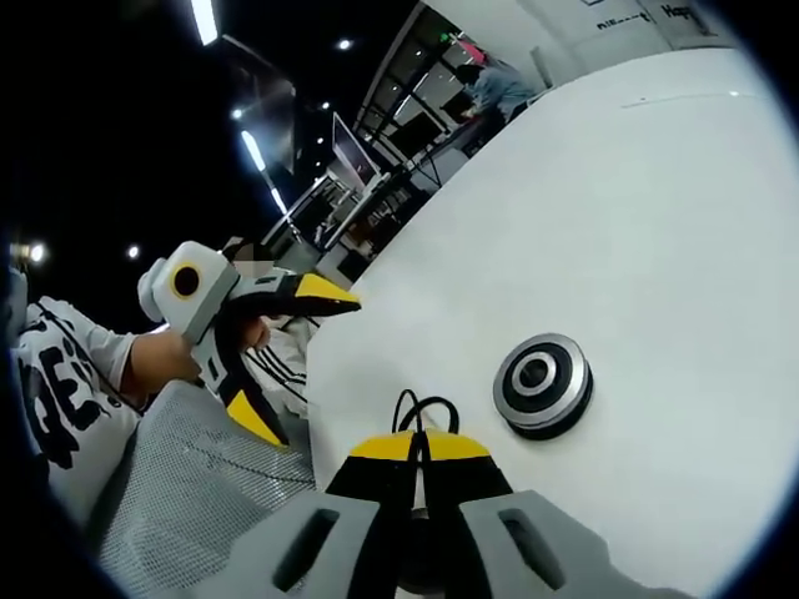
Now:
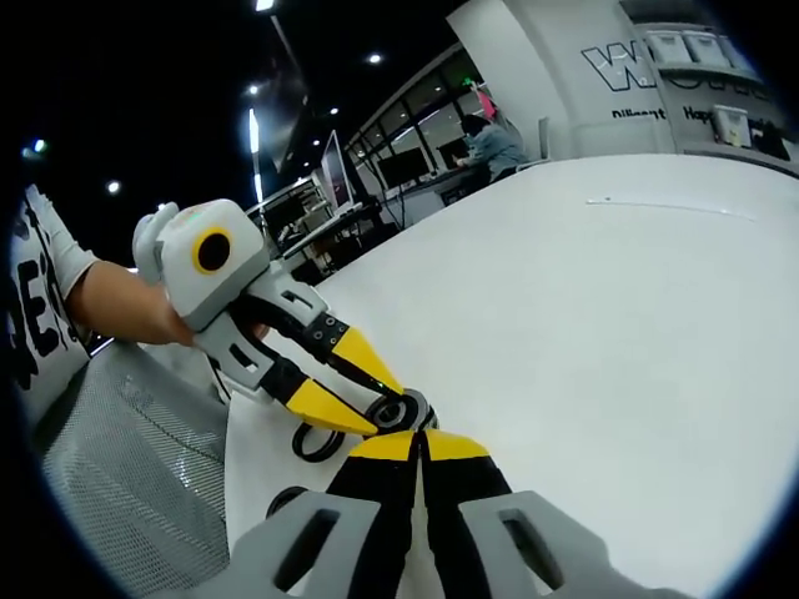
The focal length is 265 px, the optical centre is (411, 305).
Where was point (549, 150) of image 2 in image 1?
[553, 76]
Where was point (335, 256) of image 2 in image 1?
[375, 239]
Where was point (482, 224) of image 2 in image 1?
[525, 154]
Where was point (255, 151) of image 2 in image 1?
[262, 168]
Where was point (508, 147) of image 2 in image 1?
[511, 85]
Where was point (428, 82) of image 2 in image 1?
[407, 50]
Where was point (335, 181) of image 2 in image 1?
[355, 164]
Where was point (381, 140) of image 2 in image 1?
[382, 118]
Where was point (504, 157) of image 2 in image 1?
[511, 96]
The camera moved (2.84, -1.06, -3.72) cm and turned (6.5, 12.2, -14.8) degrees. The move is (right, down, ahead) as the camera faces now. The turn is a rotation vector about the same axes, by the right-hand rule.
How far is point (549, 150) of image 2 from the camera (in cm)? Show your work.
Same point in image 1: (553, 76)
Lens distortion: too large to triangulate
Estimated depth ≈ 160.9 cm
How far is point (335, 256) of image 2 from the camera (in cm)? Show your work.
Same point in image 1: (375, 239)
Lens distortion: small
Without the rotation = (375, 239) rotated by (-6.5, -12.2, 14.8) degrees = (332, 253)
Shift in x = 332 − 335 = -3 px, too small to triangulate
Estimated depth ≈ 338.9 cm
